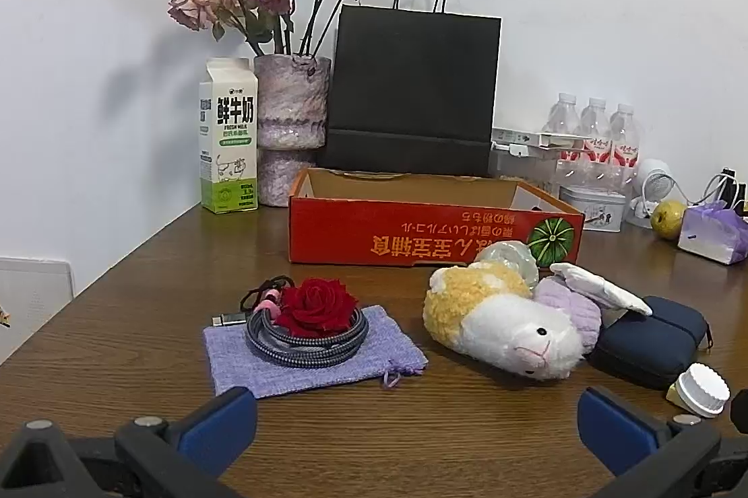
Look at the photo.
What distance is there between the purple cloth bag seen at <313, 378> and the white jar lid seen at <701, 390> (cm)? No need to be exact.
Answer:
25 cm
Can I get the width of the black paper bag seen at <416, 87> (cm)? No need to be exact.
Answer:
25 cm
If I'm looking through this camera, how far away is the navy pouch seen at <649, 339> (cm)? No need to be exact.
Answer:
34 cm
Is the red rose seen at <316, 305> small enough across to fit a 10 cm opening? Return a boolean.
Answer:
true
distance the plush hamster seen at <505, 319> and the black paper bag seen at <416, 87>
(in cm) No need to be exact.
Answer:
52 cm
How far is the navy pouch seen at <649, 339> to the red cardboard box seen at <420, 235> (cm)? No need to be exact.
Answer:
26 cm
